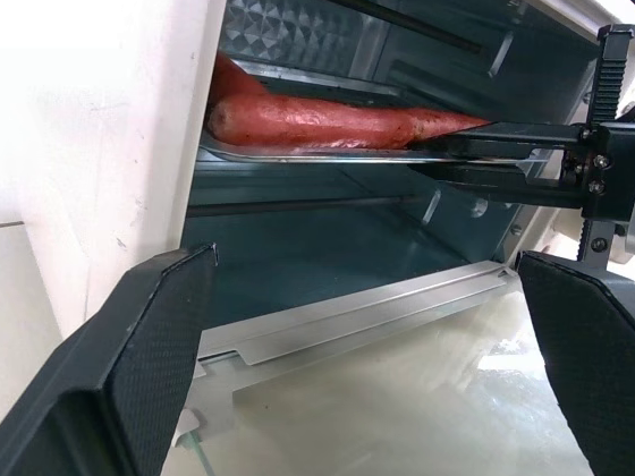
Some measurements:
Input: distance camera pixel (94, 254)
Roughly is fine.
Output: 5in
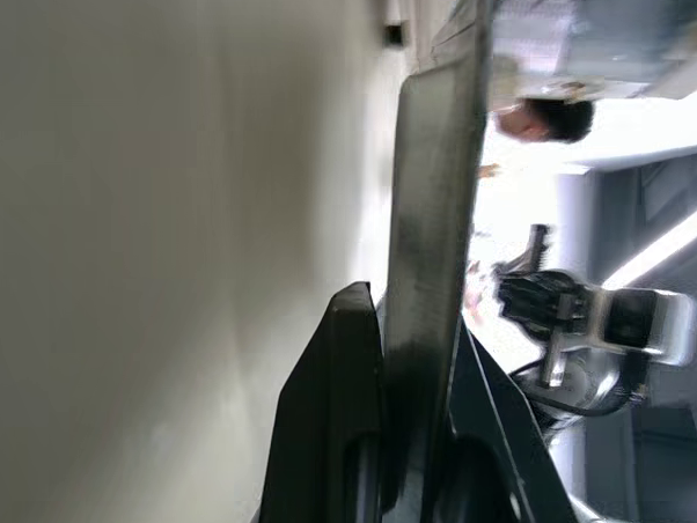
Input: distance camera pixel (221, 324)
Roughly is fine.
Output: 5in
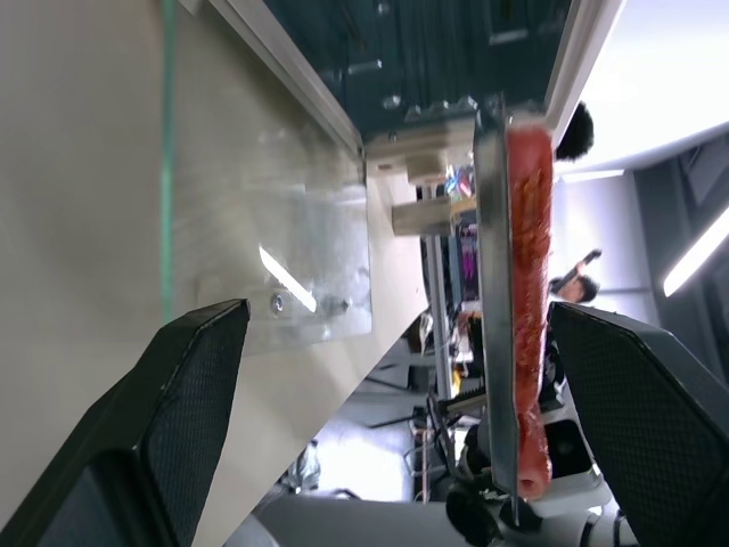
Input: distance camera pixel (256, 441)
Roughly is fine.
Output: 9in
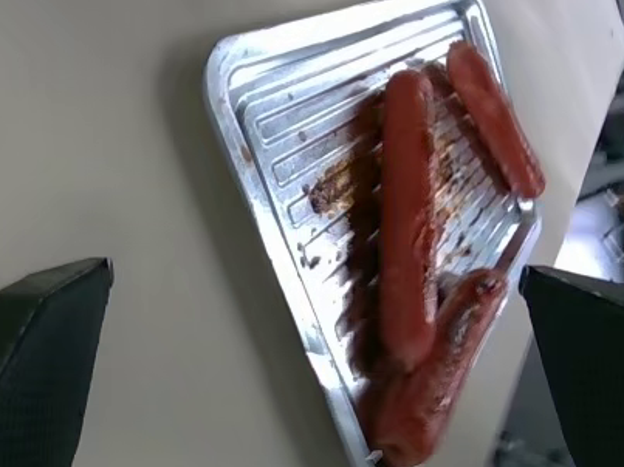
Input: distance camera pixel (516, 235)
Roughly is fine.
Output: 12in
